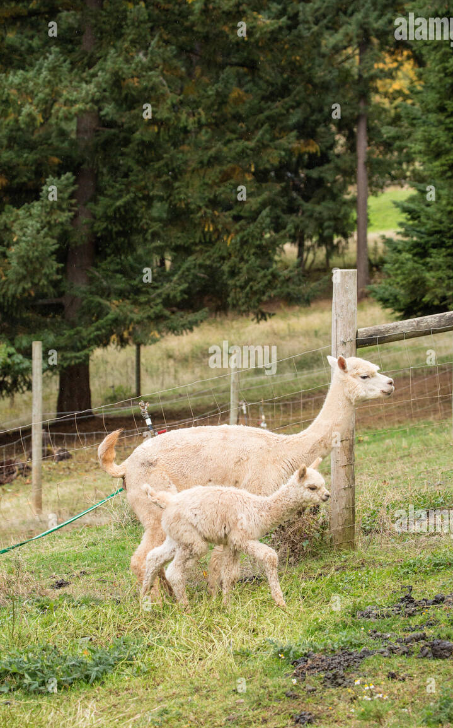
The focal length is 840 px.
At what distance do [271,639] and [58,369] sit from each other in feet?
43.6

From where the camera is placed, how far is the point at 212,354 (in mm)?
23904

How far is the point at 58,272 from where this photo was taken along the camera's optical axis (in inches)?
772

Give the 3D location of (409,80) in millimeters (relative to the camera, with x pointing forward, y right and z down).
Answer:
(31759, 6883, -10622)

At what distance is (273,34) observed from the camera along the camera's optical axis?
64.8 ft

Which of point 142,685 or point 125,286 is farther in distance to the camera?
point 125,286

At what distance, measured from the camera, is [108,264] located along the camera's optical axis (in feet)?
62.8

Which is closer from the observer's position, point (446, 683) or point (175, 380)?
point (446, 683)

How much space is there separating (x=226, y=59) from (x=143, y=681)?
18689 mm

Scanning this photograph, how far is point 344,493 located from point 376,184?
1096 inches

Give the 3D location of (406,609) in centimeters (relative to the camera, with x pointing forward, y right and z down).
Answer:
(591, 128, 174)

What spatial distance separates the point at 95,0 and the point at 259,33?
3774 millimetres

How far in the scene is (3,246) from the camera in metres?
16.8

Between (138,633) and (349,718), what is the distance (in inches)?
77.8

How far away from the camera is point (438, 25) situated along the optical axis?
15.8m

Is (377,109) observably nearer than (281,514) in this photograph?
No

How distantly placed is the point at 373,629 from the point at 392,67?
27.9 meters

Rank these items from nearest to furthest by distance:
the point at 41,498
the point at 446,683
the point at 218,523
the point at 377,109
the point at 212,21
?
the point at 446,683 < the point at 218,523 < the point at 41,498 < the point at 212,21 < the point at 377,109

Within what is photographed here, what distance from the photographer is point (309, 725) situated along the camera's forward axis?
460 centimetres

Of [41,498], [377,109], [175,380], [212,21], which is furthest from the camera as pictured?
[377,109]

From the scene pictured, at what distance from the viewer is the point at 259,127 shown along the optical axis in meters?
23.0

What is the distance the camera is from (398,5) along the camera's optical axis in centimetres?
2780

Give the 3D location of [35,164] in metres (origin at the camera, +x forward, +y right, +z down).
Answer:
(18.66, -4.18, -4.35)
